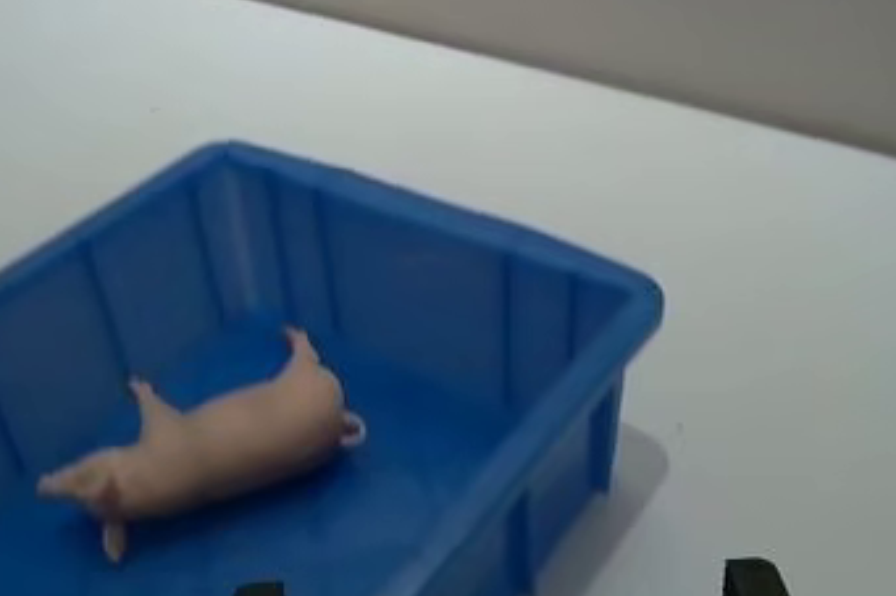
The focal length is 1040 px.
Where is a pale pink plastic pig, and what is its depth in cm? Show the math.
Location: (274, 429)
Edge pixels: (68, 498), (329, 373)
Apparent size = sqrt((329 - 68)**2 + (498 - 373)**2) = 289 px
Real size ~ 8.5 cm
Distance = focal length * real size / apparent size = 1040 * 8.5 / 289 = 30.6 cm
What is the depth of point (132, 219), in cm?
33.9
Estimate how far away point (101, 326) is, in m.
0.340
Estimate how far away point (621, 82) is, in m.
0.552
